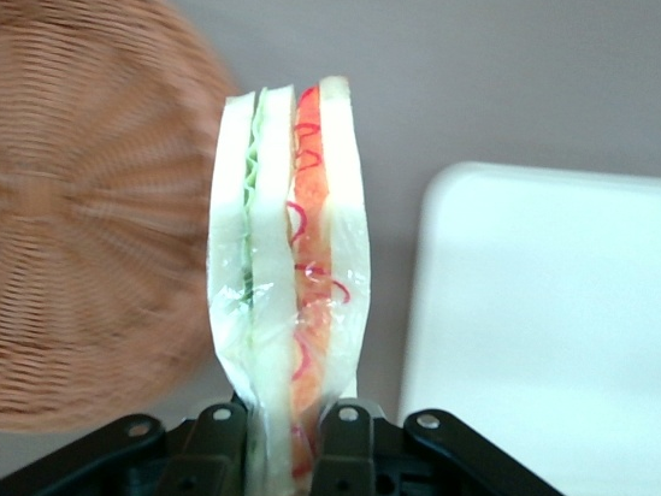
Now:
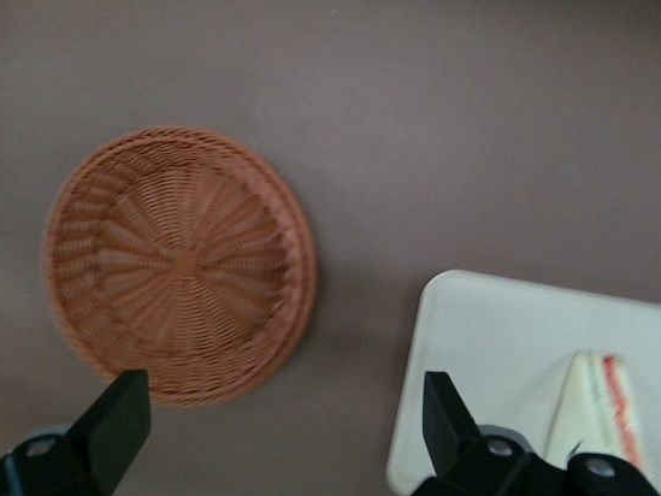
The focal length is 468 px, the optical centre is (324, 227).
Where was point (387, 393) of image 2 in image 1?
[380, 358]
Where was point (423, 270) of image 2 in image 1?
[420, 169]
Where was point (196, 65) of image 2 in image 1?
out of view
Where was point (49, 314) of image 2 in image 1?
out of view
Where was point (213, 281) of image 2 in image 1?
[88, 219]
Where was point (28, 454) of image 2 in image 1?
on the gripper
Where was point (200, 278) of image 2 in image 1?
[65, 218]
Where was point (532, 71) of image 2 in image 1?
out of view
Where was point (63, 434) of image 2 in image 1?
on the gripper
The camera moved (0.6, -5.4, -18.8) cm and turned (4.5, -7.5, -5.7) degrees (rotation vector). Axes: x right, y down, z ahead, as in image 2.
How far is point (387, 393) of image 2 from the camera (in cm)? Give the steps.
Same point in image 1: (380, 358)
Lens distortion: small
Corrected for the turn = (380, 358) rotated by (-4.5, 7.5, 5.7) degrees = (430, 411)
Parallax in x = 430 - 387 = 43 px
Pixels from centre = 430 - 324 = 106 px
Depth = (focal length * move right - pixels from centre * move ahead) / parallax = (468 * 0.6 - 106 * (-18.8)) / 43 = (280.8 - (-1992.8)) / 43 = 2273.6 / 43 = 52.9 cm
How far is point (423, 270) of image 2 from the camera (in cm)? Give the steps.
Same point in image 1: (420, 169)
Lens distortion: small
Corrected for the turn = (420, 169) rotated by (-4.5, 7.5, 5.7) degrees = (489, 218)
Parallax in x = 489 - 423 = 66 px
Pixels from centre = 489 - 324 = 165 px
Depth = (focal length * move right - pixels from centre * move ahead) / parallax = (468 * 0.6 - 165 * (-18.8)) / 66 = (280.8 - (-3102)) / 66 = 3382.8 / 66 = 51.3 cm
